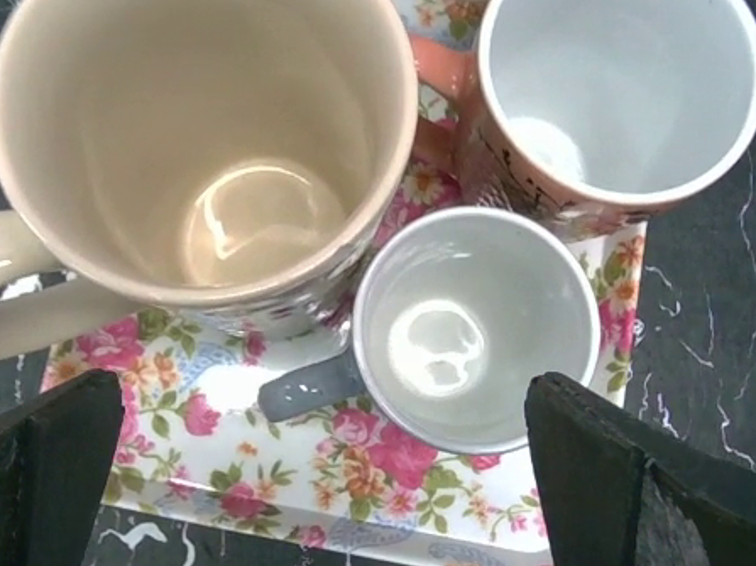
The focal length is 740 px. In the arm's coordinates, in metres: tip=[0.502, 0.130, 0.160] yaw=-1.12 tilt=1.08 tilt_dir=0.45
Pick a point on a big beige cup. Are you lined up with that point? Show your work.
Big beige cup: pixel (203, 78)
Going straight down, the gripper lands at: (329, 421)
Offset right in the picture ≈ -0.034 m
Offset up in the picture ≈ 0.092 m
Picture right, in the arm's axes = (cos(yaw), sin(yaw)) = (cos(-1.12), sin(-1.12)) = (0.436, -0.900)
Picture up, in the arm's axes = (-sin(yaw), cos(yaw)) = (0.900, 0.436)
Move = offset right × picture right + offset up × picture up = -0.034 × (0.436, -0.900) + 0.092 × (0.900, 0.436) = (0.068, 0.071) m
Goal = tip + move = (0.502, 0.130) + (0.068, 0.071) = (0.570, 0.201) m
Length of the move = √(0.068² + 0.071²) = 0.098 m
Lined up (within 0.02 m)? 0.098 ≥ 0.02, so no
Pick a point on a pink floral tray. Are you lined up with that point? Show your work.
Pink floral tray: pixel (327, 480)
Going straight down, the gripper lands at: (329, 421)
Offset right in the picture ≈ -0.001 m
Offset up in the picture ≈ -0.023 m
Picture right, in the arm's axes = (cos(yaw), sin(yaw)) = (cos(-1.12), sin(-1.12)) = (0.436, -0.900)
Picture up, in the arm's axes = (-sin(yaw), cos(yaw)) = (0.900, 0.436)
Move = offset right × picture right + offset up × picture up = -0.001 × (0.436, -0.900) + (-0.023) × (0.900, 0.436) = (-0.021, -0.009) m
Goal = tip + move = (0.502, 0.130) + (-0.021, -0.009) = (0.481, 0.121) m
Length of the move = √((-0.021)² + (-0.009)²) = 0.023 m
Lined up (within 0.02 m)? 0.023 ≥ 0.02, so no
